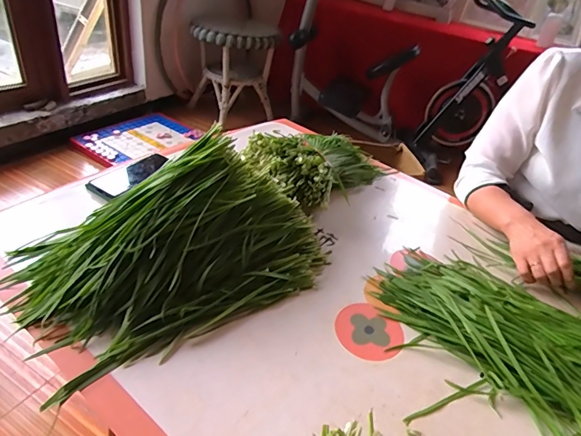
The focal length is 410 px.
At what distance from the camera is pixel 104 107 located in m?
2.158

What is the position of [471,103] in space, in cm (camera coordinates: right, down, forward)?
(101.7, -64.3, 230.1)

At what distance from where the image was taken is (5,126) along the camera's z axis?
181.8cm

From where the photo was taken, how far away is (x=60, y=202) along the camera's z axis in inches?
27.84

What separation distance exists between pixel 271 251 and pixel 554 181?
574 mm

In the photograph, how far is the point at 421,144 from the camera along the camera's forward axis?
2466 millimetres

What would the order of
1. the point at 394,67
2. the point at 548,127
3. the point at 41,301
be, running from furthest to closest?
the point at 394,67 → the point at 548,127 → the point at 41,301

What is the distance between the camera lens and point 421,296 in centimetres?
61.9

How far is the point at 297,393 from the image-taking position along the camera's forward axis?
47.9cm

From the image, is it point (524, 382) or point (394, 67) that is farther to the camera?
point (394, 67)

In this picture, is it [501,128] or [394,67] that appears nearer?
[501,128]

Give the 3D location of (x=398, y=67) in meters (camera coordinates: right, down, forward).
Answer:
(0.627, -0.868, 2.371)

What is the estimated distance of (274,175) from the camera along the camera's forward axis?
2.337ft

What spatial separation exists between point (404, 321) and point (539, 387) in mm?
177

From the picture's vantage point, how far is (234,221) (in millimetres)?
596

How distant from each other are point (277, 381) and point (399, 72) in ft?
7.441

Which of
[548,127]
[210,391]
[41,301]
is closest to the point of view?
[210,391]

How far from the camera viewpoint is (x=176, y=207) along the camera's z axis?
56.0 centimetres

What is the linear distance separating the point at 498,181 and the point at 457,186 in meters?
0.091

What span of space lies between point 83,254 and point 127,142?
5.646 ft

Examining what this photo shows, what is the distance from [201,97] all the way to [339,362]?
2.409 metres

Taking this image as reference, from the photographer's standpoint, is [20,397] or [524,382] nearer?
[524,382]

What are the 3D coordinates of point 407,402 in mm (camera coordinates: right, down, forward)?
(140, 221, 491)
